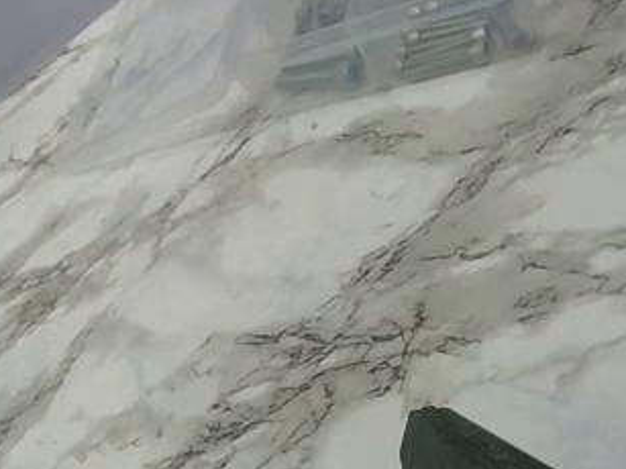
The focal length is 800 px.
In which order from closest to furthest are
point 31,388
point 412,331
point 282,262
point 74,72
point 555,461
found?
point 555,461
point 412,331
point 282,262
point 31,388
point 74,72

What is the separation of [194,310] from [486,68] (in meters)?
0.157

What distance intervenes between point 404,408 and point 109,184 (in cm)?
24.0

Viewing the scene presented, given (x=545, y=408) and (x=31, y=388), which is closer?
(x=545, y=408)

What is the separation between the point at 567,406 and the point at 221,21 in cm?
32.4

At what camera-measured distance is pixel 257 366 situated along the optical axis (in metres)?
0.308

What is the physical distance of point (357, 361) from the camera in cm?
28.8

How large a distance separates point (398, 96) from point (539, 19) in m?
0.062

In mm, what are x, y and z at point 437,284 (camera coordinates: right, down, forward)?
(43, 18, 293)

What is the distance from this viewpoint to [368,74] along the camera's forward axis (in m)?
0.365

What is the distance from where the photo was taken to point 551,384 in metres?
0.249

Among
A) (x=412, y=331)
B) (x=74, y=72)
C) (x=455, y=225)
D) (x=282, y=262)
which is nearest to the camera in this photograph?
(x=412, y=331)

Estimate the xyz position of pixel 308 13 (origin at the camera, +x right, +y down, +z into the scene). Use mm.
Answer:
(-4, -113, 431)

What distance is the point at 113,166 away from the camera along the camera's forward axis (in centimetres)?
44.8

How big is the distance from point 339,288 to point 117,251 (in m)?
0.139

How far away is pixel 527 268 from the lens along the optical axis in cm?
27.9

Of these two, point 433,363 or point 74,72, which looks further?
point 74,72

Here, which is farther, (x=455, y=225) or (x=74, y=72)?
(x=74, y=72)

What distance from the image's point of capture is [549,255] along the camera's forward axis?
0.278 metres

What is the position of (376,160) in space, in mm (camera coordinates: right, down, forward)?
(25, -30, 347)

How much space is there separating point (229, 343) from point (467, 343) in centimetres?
9.9

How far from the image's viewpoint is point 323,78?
1.216ft

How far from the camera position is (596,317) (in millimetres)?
256
